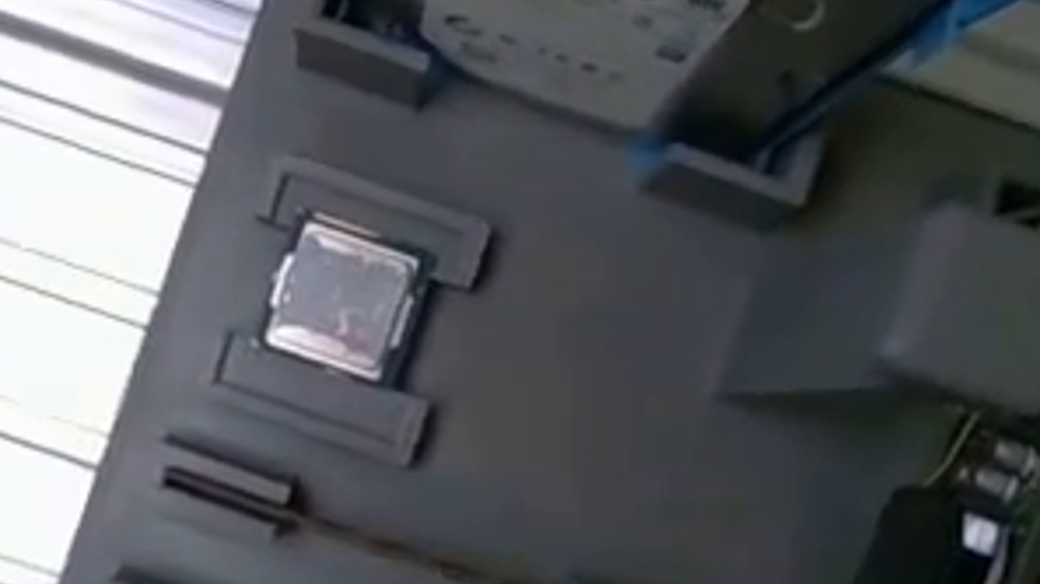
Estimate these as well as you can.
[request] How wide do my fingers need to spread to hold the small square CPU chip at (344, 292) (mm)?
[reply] 35 mm
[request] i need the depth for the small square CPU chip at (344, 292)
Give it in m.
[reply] 0.344 m
